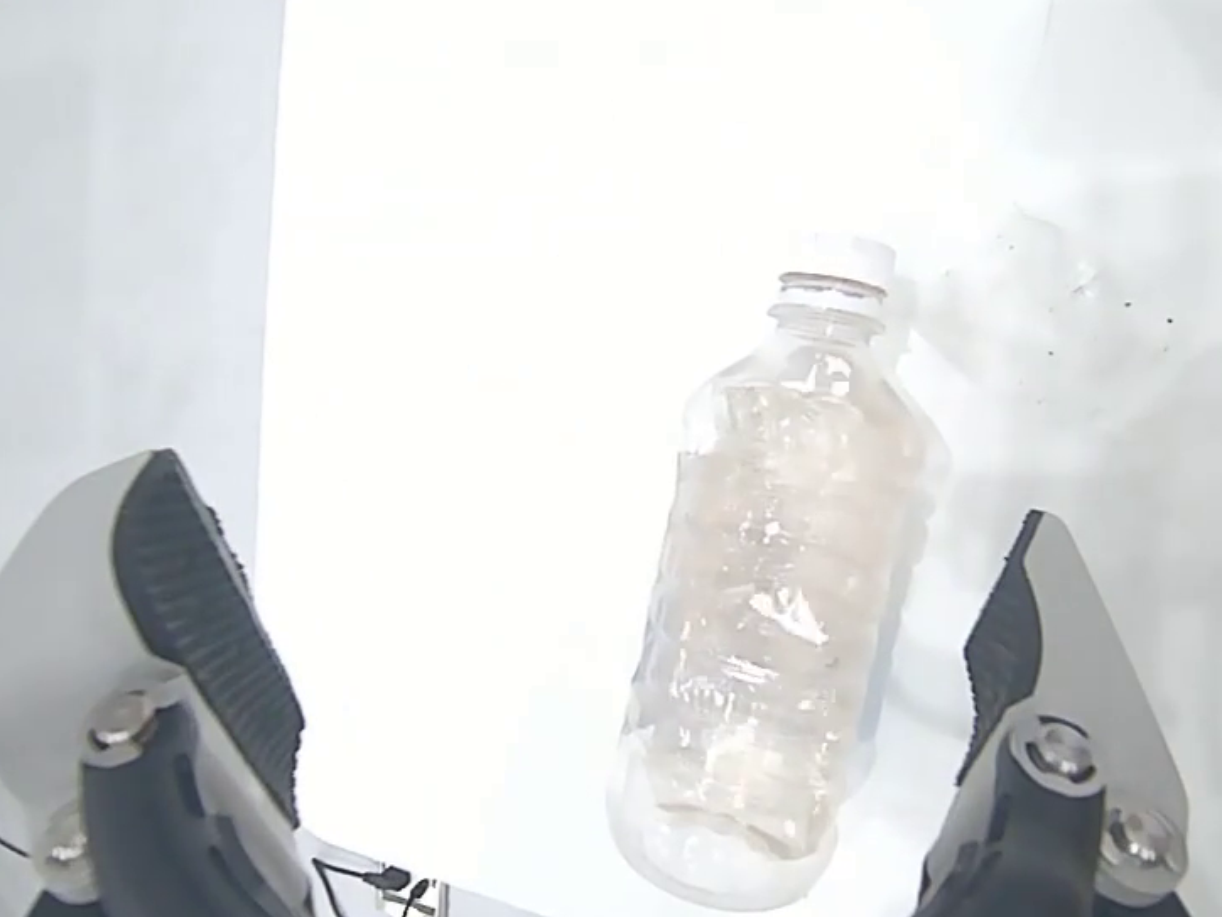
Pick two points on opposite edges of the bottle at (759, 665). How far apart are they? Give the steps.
Real span: about 18.2 cm
Endpoints: (711, 903), (846, 240)
Apparent span = sqrt((846 - 711)^2 + (903 - 240)^2) = 677 px
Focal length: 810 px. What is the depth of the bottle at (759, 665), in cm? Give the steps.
Distance from the camera = focal length * real span / apparent span = 810 * 18.2 / 677 = 21.8 cm
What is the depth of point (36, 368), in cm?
125.6
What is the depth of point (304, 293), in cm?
32.6
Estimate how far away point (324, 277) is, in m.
0.322
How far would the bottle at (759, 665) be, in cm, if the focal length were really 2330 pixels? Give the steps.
Distance from the camera = focal length * real span / apparent span = 2330 * 18.2 / 677 = 62.6 cm
